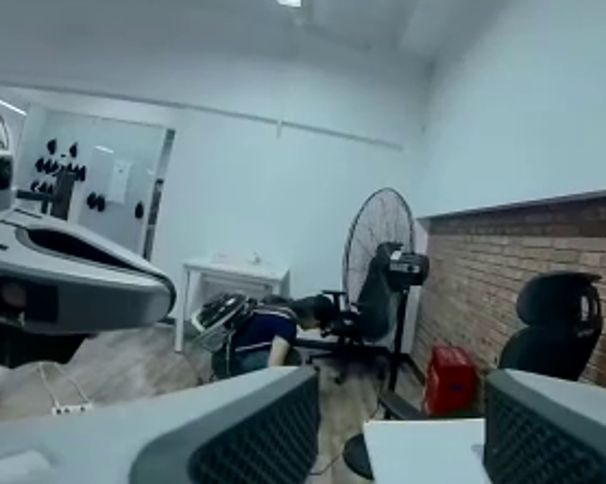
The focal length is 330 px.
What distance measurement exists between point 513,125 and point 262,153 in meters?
2.364

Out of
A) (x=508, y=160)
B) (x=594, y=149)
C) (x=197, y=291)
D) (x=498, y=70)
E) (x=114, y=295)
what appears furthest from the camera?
(x=197, y=291)

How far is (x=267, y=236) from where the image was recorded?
3.237m

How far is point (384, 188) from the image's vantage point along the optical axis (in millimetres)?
3128

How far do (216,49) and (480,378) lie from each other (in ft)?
12.043

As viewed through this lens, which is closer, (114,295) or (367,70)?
(114,295)

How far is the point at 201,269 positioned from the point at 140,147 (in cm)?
153.6

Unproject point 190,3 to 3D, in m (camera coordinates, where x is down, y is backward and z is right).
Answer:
(-2.474, -3.129, -1.352)

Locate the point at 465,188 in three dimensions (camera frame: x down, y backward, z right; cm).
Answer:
(-33.4, -189.2, 101.4)

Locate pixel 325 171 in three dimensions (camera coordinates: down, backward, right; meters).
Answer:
(-0.684, -3.179, 0.205)

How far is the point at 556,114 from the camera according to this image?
0.992m

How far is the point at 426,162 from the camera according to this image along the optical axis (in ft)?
9.525

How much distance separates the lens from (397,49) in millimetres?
2977

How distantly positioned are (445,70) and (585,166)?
220.1 centimetres

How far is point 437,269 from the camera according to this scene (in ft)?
8.699

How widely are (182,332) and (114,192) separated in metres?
1.629

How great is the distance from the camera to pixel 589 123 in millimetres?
803

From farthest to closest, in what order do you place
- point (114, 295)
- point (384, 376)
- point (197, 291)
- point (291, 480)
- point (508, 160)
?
point (197, 291) → point (384, 376) → point (508, 160) → point (114, 295) → point (291, 480)

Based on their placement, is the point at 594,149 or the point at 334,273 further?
the point at 334,273

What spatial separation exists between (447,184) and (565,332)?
175.6cm

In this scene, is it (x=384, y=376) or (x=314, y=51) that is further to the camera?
(x=314, y=51)

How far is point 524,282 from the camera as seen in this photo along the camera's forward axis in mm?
1343

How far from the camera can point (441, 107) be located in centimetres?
258.3
